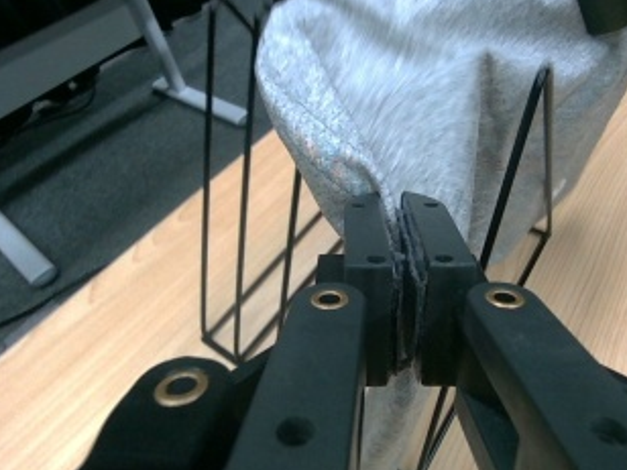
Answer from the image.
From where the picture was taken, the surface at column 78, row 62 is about 1.47 m away.
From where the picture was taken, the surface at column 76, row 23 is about 1.42 m away.
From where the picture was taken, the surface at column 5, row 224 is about 1.39 m away.
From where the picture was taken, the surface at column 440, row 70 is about 0.16 m away.
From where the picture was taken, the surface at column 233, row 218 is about 0.37 m away.
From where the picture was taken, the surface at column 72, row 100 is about 1.88 m away.
